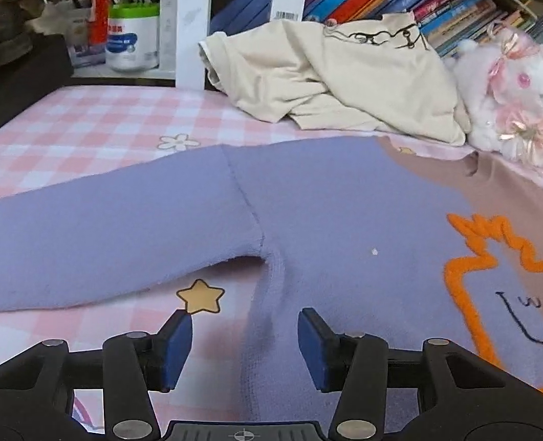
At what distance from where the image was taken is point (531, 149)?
424 millimetres

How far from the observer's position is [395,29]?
46.0 centimetres

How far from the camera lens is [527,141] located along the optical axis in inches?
16.52

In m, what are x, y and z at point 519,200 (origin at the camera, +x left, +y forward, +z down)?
(-0.254, 0.330, -0.021)

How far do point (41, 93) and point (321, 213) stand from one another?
389 mm

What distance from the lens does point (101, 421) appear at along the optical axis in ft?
0.439

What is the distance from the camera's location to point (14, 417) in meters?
0.053

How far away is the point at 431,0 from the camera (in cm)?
45.5

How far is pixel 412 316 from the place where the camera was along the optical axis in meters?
0.193

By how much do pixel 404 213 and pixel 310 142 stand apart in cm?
10.6

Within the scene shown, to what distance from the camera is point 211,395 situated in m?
0.155

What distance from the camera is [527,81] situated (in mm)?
379

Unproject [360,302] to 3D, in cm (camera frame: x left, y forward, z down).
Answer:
(-4.8, 19.7, 4.3)

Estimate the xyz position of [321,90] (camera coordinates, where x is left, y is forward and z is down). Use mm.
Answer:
(-58, 421, -149)

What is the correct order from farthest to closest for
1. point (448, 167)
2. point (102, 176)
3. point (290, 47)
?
point (290, 47)
point (448, 167)
point (102, 176)

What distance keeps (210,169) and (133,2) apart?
0.453 meters

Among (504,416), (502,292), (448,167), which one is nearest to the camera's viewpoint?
(504,416)

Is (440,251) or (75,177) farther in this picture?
(75,177)

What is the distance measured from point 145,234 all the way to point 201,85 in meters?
0.297

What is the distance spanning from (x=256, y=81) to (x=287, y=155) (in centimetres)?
14.7

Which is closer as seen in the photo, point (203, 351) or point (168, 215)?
point (203, 351)

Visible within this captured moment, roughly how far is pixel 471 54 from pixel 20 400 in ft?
1.797

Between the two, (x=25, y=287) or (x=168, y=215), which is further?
(x=168, y=215)
